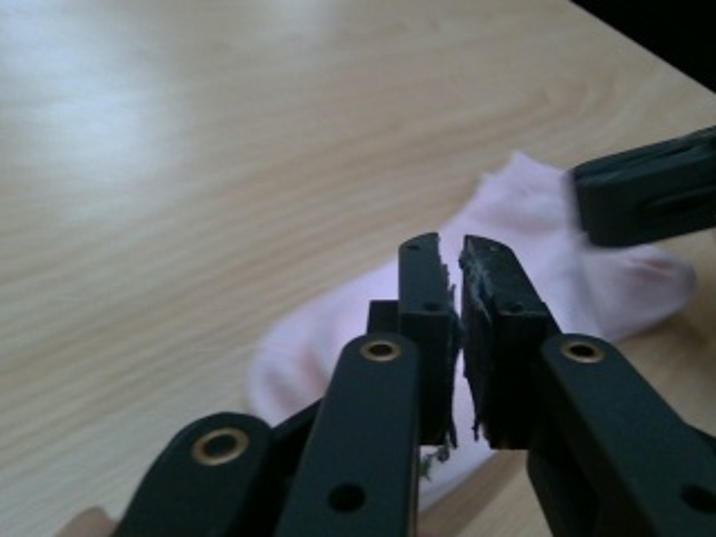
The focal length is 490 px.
Question: Out of point (211, 271) and point (379, 128), which is closer in?
1. point (211, 271)
2. point (379, 128)
Answer: 1. point (211, 271)

Question: Where along the depth axis is point (426, 350), counting from the camera?
1. 8.6 in
2. 4.3 in
3. 6.1 in
4. 3.1 in
Answer: 4. 3.1 in

Question: At what distance from the camera does point (694, 115) appear?
1. 14.1 in
2. 27.9 in
Answer: 1. 14.1 in

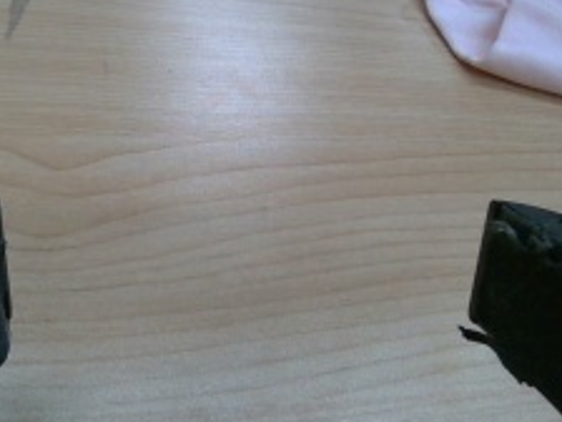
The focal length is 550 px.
Question: Out of point (222, 154) and point (244, 312), which is closer in?
1. point (222, 154)
2. point (244, 312)
Answer: 2. point (244, 312)

Question: Where along the depth axis is point (58, 335), counting from the camera?
1. 4.6 in
2. 6.8 in
Answer: 1. 4.6 in

Question: At what distance from the camera does point (242, 109) appear?
1. 7.3 in
2. 10.7 in
3. 15.6 in
4. 22.8 in
Answer: 1. 7.3 in

